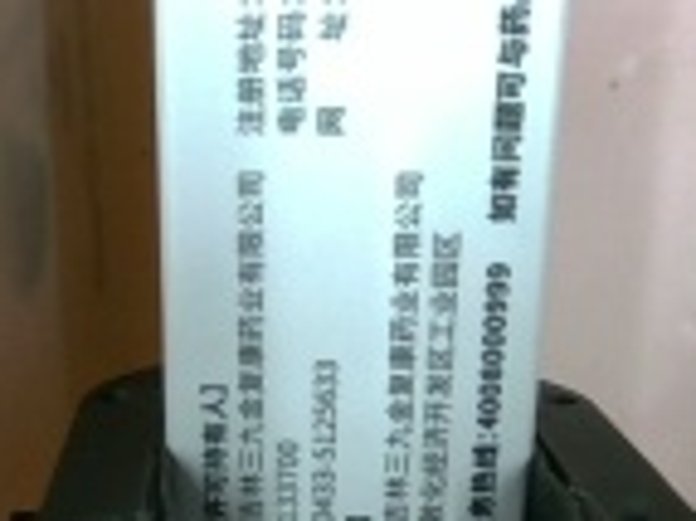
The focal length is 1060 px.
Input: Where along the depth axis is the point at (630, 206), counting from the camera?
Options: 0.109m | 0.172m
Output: 0.172m
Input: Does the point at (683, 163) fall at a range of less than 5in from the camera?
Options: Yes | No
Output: No
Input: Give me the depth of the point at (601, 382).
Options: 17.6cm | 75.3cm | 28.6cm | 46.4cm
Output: 17.6cm
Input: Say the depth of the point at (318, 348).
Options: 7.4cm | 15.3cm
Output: 7.4cm
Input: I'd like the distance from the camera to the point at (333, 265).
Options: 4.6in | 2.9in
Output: 2.9in
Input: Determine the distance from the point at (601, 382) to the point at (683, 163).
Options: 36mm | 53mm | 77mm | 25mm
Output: 36mm
